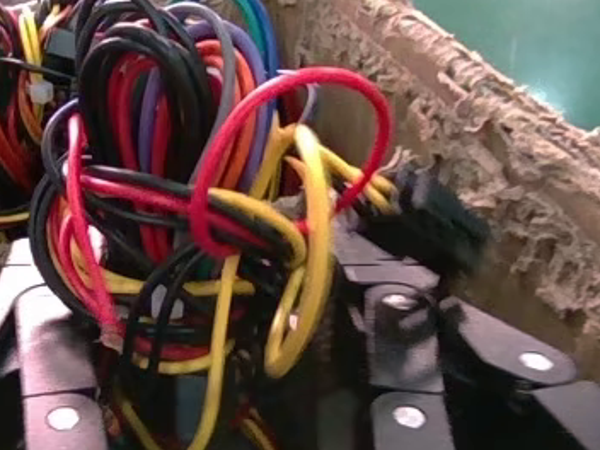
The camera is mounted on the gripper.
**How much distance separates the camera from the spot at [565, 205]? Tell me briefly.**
About 6.3 inches from the camera.

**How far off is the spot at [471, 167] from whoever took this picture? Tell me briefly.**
Its depth is about 7.0 inches.

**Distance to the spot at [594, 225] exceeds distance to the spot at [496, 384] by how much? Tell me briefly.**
Around 1.8 inches, I think.

